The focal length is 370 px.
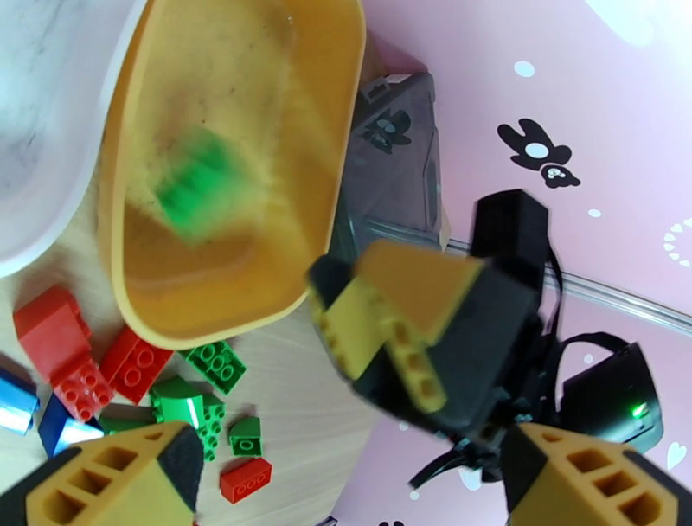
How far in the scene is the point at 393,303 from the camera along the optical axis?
118mm

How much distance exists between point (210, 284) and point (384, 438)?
65.7 centimetres

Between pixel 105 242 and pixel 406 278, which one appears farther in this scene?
pixel 105 242

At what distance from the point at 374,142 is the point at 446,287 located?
0.700ft

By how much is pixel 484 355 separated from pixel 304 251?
6.96 inches

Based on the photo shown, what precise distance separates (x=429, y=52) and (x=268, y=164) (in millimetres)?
220

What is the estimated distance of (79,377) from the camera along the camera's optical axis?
0.472ft

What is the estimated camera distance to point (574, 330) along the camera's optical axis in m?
0.677

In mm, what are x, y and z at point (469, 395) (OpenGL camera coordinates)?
(41, -43, -114)

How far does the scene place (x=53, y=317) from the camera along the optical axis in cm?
13.2

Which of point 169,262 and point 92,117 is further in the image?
point 169,262

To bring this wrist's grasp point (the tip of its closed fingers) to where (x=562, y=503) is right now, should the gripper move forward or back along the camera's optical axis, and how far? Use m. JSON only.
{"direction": "back", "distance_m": 0.036}

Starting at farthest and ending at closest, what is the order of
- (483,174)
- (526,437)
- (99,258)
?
(483,174)
(99,258)
(526,437)

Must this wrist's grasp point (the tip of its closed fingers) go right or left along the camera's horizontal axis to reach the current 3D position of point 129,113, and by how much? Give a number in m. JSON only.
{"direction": "left", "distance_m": 0.090}

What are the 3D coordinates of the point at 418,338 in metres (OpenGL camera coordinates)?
(0.022, -0.022, -0.114)

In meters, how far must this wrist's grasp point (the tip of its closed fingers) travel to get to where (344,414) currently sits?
0.501

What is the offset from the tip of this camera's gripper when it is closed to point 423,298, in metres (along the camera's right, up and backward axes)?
(0.022, 0.039, -0.026)

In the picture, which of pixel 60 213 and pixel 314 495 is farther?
pixel 314 495

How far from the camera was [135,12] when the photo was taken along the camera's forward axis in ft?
0.310

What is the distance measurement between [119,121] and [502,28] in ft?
1.048

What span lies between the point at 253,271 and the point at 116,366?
0.127m

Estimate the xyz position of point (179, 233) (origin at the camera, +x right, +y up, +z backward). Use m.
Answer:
(-0.113, 0.025, -0.223)

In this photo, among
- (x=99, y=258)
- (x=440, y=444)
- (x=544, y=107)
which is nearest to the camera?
(x=99, y=258)

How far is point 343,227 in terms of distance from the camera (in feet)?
0.988

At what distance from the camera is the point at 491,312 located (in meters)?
0.120

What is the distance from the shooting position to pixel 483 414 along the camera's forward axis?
0.121 m

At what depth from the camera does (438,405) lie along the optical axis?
117 millimetres
